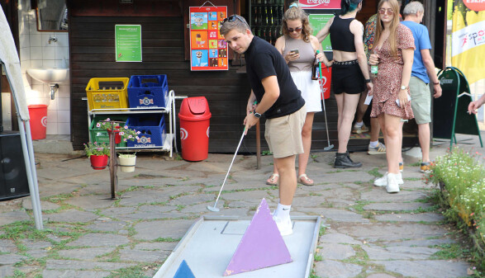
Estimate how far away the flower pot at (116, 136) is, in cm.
656.2
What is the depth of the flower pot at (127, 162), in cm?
662.9
